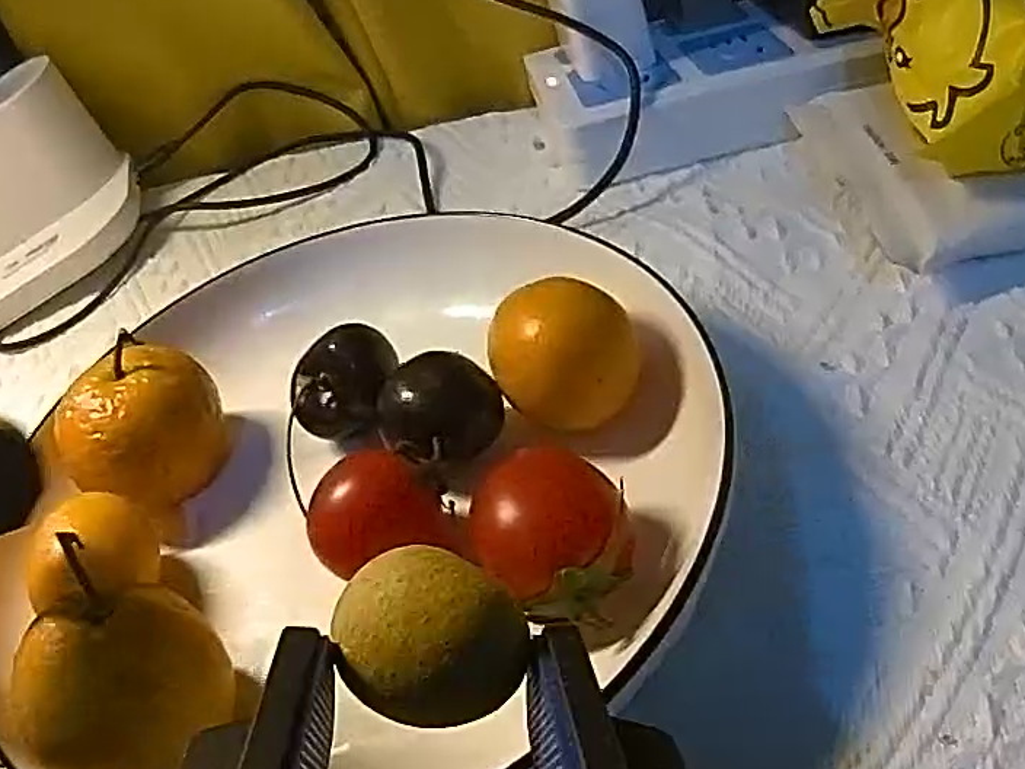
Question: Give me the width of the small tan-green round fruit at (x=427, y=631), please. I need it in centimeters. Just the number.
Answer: 2.6

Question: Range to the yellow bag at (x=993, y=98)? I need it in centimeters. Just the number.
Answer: 18.1

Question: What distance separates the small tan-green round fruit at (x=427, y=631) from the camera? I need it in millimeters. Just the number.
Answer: 112

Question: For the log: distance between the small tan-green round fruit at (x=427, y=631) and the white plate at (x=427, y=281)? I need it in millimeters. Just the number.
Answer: 143

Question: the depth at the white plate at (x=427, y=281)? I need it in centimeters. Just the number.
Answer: 24.0

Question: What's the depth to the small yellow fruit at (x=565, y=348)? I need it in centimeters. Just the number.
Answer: 18.5

